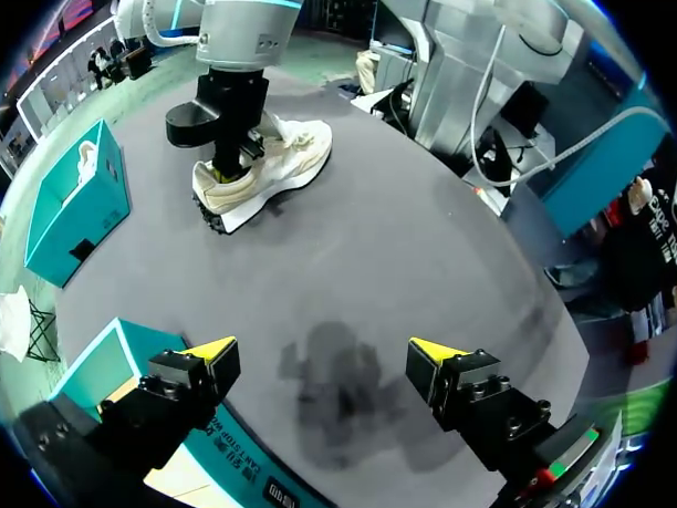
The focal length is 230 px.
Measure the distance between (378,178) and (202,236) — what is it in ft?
1.117

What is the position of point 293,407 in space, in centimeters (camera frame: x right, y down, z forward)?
(-5.9, 20.5, 26.1)

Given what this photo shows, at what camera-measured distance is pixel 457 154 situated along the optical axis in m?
0.780

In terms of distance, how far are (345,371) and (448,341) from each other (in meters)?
0.165

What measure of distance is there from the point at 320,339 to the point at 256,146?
26.0 cm

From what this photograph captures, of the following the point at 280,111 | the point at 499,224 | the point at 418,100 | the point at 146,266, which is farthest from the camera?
the point at 418,100

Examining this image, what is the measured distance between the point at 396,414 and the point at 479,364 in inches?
10.75

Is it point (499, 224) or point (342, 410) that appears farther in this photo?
point (499, 224)

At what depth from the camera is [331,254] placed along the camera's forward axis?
360 millimetres

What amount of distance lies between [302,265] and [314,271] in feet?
0.069

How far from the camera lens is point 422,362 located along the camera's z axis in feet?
0.307

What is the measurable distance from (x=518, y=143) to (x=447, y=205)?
31.97 inches

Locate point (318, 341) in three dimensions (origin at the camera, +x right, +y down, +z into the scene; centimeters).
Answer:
(-2.8, 11.9, 30.3)

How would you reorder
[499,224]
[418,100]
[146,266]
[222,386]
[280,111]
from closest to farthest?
1. [222,386]
2. [146,266]
3. [499,224]
4. [280,111]
5. [418,100]

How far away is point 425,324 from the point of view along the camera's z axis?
0.326m

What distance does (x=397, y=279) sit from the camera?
0.353m

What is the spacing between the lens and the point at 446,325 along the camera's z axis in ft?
1.074

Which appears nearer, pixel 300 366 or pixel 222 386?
pixel 222 386

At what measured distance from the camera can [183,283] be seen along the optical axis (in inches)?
12.32

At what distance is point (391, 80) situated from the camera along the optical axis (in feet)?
3.356

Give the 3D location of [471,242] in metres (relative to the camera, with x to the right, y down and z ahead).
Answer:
(0.255, -0.022, 0.396)

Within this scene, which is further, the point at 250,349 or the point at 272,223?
the point at 272,223

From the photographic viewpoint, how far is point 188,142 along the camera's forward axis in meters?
0.186
